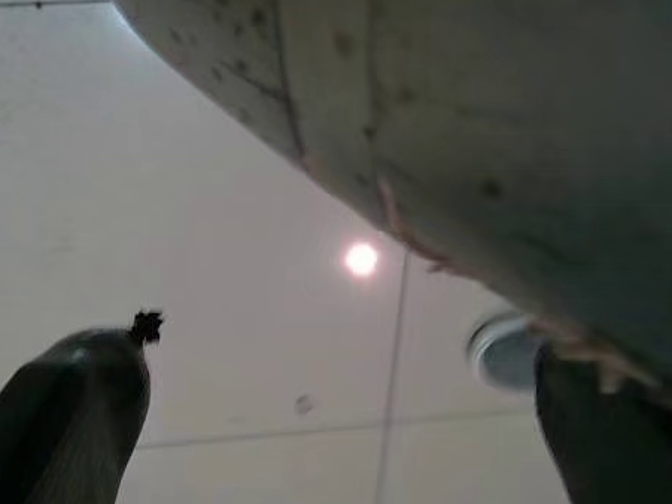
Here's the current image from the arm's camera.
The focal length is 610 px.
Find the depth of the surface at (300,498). The surface at (300,498) sits 91 centimeters from the camera.
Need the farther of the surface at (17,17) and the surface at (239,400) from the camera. Given the surface at (17,17) and the surface at (239,400), the farther one from the lens is the surface at (239,400).
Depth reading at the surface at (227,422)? The distance between the camera and the surface at (227,422) comes out to 80 centimeters.
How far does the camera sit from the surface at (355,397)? Seen from the camera, the surface at (355,397) lies at a depth of 83 centimeters.
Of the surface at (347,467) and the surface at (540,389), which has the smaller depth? Comparing how far the surface at (347,467) and the surface at (540,389) are from the camera, the nearer is the surface at (540,389).
